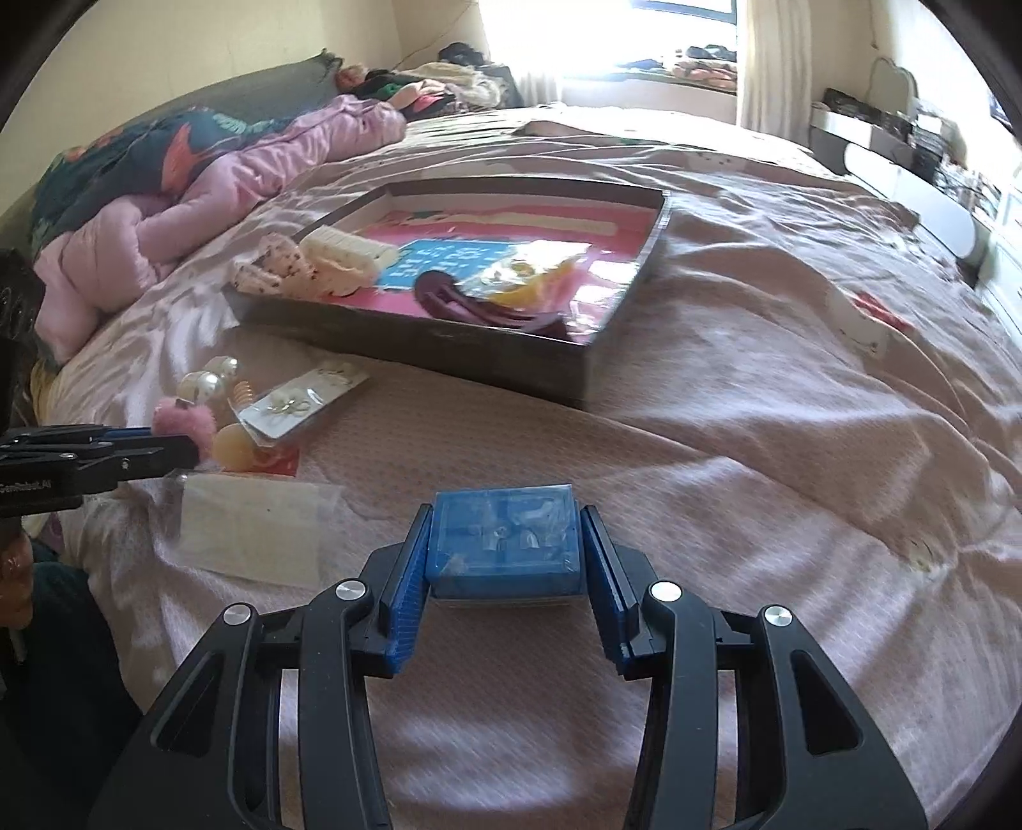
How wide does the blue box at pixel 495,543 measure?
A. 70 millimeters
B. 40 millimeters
B
